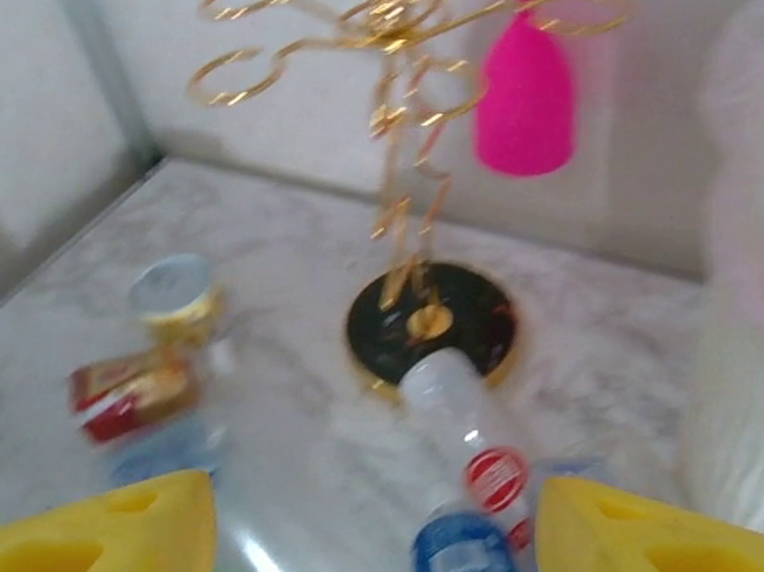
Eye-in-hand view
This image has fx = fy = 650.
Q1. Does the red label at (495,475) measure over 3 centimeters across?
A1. yes

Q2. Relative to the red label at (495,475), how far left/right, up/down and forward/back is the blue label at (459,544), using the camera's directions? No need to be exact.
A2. left: 3 centimeters, down: 3 centimeters, back: 4 centimeters

